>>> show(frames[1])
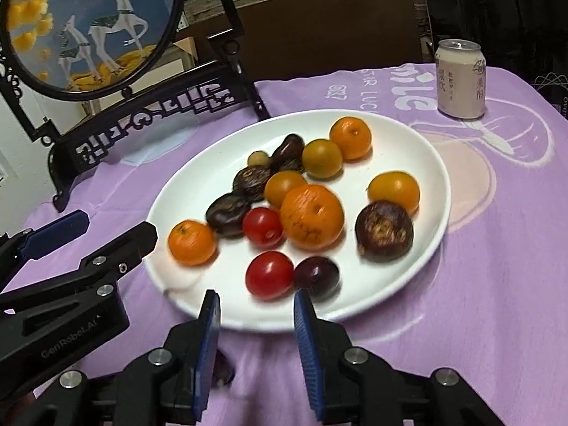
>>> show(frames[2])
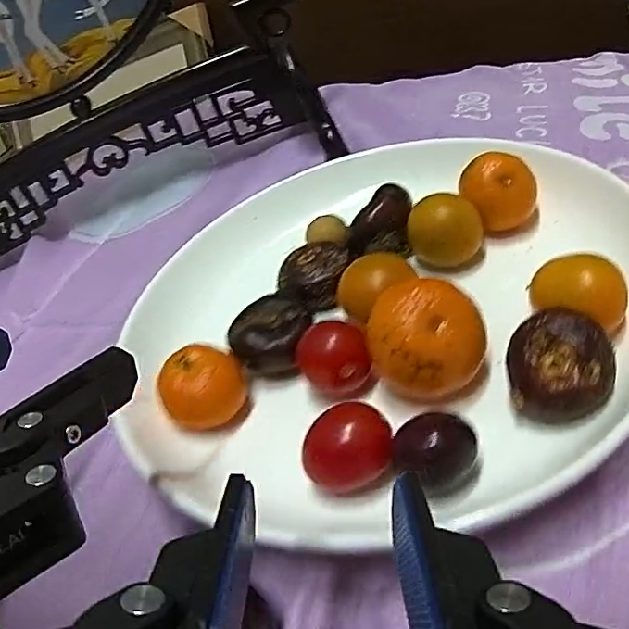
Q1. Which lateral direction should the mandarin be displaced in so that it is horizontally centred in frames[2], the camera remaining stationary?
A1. right

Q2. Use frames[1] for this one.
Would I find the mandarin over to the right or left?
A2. left

